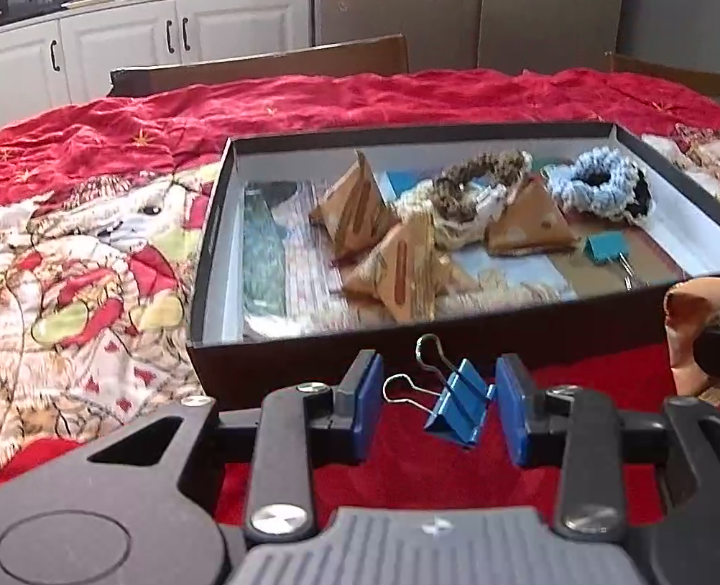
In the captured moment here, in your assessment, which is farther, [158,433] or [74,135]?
[74,135]

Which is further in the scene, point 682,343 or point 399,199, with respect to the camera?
point 399,199

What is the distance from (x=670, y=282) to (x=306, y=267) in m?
0.197

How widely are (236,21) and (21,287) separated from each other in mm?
1554

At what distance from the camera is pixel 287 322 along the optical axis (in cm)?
27.2

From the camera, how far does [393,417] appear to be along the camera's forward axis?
0.230m

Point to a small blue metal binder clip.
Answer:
[456,403]

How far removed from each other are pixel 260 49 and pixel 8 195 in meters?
1.422

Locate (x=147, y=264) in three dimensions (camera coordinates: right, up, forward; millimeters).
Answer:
(-136, 15, 323)

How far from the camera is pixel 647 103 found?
55.3cm

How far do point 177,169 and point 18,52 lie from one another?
5.554 feet

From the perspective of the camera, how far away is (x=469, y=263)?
0.307 metres

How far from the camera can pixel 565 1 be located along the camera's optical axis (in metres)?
1.292

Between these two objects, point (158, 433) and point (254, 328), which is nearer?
point (158, 433)

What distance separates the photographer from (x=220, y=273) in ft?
0.946

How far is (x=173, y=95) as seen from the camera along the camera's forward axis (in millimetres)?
553

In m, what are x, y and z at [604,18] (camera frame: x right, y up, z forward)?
(0.719, 0.820, 1.329)

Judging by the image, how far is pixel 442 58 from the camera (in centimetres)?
137.5
